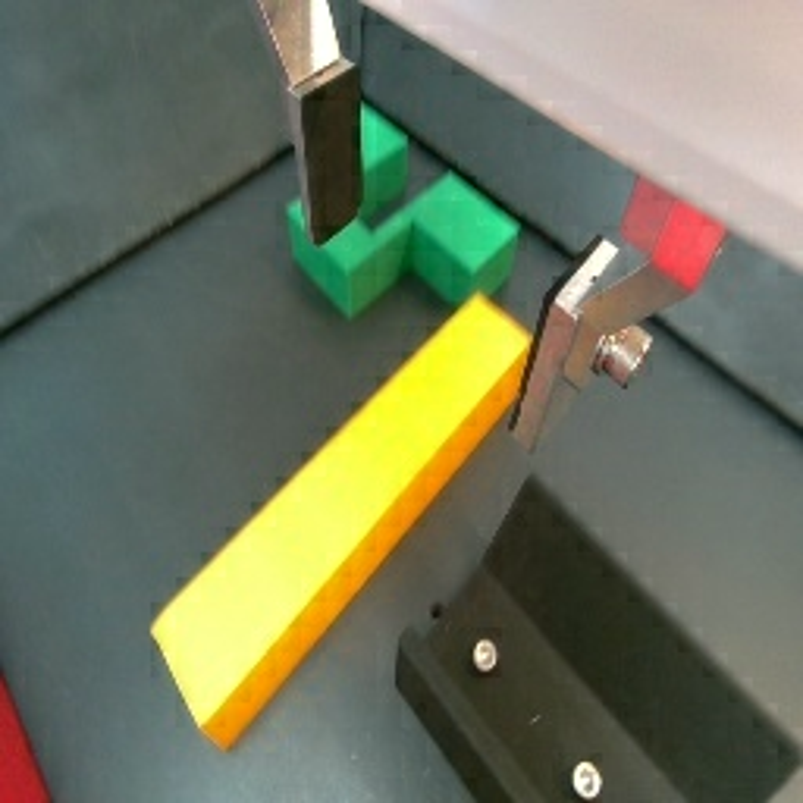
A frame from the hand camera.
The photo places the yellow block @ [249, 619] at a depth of nineteen centimetres.
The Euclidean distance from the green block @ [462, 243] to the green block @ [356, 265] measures seven centimetres.
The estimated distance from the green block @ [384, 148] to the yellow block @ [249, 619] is twenty-six centimetres.
